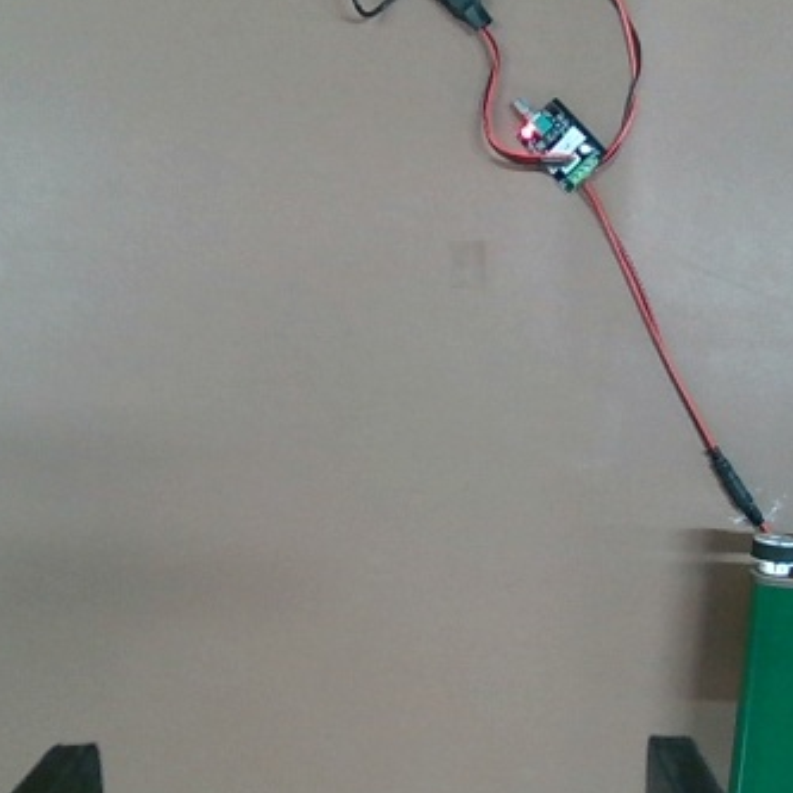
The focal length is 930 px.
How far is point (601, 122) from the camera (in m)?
0.58
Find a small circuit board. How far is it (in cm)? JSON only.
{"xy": [556, 134], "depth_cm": 57.6}
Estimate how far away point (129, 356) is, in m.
0.59
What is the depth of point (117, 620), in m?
0.60
